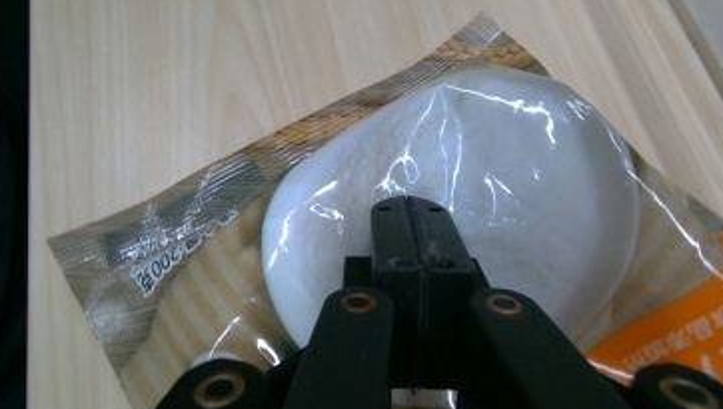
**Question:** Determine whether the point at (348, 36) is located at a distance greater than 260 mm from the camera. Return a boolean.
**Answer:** False

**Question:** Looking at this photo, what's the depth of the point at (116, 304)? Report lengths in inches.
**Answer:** 4.9 in.

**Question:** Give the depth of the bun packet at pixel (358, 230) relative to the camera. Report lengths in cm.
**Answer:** 10.5 cm.

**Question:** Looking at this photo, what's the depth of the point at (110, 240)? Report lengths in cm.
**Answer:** 13.0 cm.

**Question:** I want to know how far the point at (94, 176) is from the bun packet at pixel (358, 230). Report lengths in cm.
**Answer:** 9.1 cm.

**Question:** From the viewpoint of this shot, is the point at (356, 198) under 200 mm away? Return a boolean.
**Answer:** True

